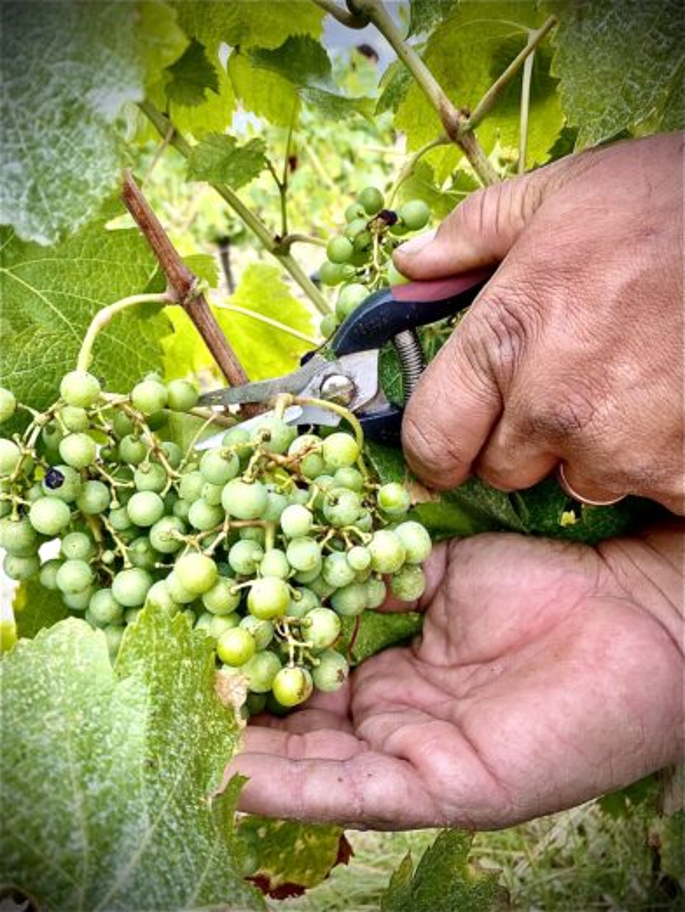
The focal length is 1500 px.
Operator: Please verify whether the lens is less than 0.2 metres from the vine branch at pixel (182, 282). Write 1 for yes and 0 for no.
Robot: 0
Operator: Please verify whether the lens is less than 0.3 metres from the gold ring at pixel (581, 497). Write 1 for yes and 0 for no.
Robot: 0
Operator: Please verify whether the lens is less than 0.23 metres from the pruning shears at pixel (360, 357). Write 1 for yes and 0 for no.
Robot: 0
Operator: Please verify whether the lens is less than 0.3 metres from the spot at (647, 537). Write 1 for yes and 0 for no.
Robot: 0
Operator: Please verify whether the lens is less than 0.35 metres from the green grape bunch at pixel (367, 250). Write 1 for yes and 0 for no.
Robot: 0
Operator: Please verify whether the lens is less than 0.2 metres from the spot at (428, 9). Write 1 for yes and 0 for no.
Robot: 0
